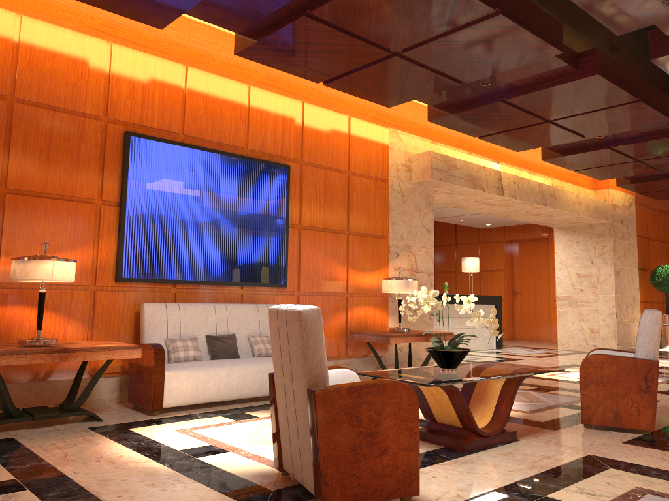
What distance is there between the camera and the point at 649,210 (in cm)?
1479

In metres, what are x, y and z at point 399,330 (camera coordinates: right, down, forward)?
(0.79, 1.26, 7.06)

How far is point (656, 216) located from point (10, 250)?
1513 centimetres

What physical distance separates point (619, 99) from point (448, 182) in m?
2.69

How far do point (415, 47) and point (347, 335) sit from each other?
3.57 m

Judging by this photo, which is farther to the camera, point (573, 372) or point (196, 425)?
point (573, 372)

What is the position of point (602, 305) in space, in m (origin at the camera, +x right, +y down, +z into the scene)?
(5.73, 1.67, 12.36)

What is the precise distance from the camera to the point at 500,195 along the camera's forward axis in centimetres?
950

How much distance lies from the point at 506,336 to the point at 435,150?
8232mm

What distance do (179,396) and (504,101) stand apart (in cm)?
471

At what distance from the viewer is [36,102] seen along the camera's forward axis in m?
5.12

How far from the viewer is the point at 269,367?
5.65 m

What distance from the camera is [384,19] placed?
4.73 meters

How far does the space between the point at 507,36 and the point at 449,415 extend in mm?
3197

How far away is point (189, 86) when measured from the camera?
6152mm

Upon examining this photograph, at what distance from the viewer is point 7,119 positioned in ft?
16.3

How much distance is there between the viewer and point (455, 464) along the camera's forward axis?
3567 millimetres

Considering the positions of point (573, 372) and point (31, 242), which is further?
point (573, 372)

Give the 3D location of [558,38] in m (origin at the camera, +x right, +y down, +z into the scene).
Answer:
(2.05, -1.72, 5.28)

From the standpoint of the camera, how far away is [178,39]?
6.13 m

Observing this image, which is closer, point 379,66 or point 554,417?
point 554,417

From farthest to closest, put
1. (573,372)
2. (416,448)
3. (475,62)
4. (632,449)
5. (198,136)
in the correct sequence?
(573,372) > (198,136) > (475,62) > (632,449) > (416,448)

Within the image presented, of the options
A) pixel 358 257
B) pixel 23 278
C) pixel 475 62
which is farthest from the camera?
pixel 358 257
